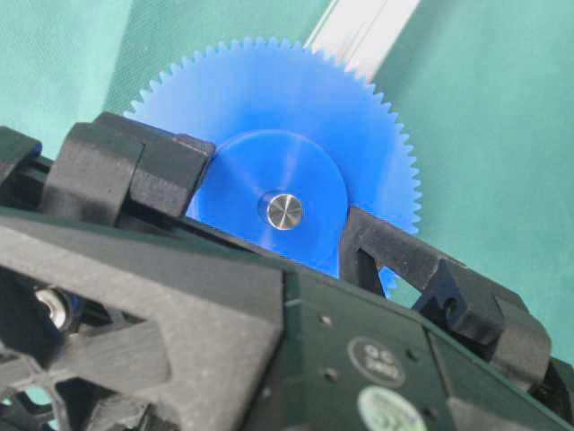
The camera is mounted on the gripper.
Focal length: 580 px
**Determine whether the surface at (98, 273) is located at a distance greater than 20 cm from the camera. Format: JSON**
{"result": false}

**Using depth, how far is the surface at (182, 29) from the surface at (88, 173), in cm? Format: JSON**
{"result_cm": 16.4}

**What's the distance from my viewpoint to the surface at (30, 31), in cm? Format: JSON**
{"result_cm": 26.2}

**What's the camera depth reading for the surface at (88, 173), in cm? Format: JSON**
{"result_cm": 11.7}

